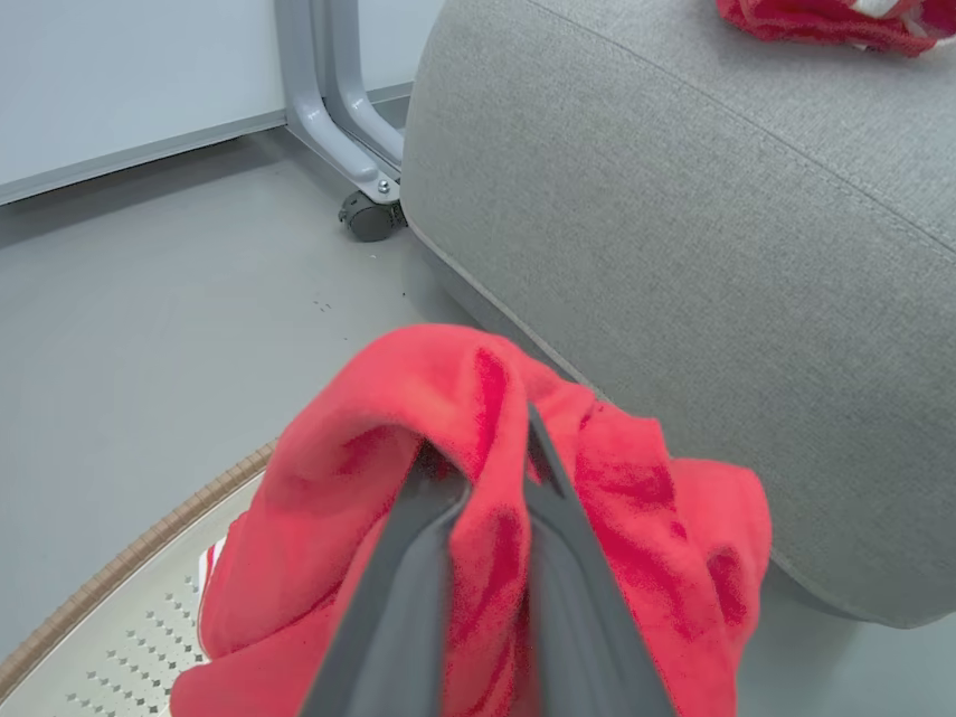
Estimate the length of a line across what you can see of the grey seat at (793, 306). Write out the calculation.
Physical size ~ 33.4 cm
Edge pixels: (793, 45), (793, 578)
Size in the image = 578 - 45 = 533 px
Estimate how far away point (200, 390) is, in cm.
51.1
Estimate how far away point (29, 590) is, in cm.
39.4
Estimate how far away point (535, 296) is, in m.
0.435
